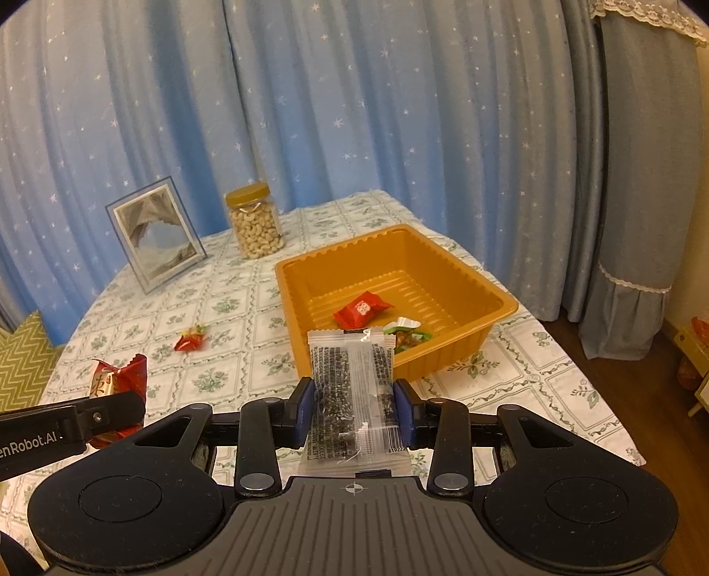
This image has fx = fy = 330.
(1) How far does the camera sit from the point at (362,426)? Measure in centimeters. Round it. Number only.
Solution: 12
(2) What's the spatial distance between the point at (362,426) and the point at (171,276)? Measure in centimeters. Round it. Number only.
Solution: 67
(3) How much extra distance from the camera does the point at (313,93) have compared with the point at (169,265)? Measure in centimeters. Round it. Number only.
Solution: 13
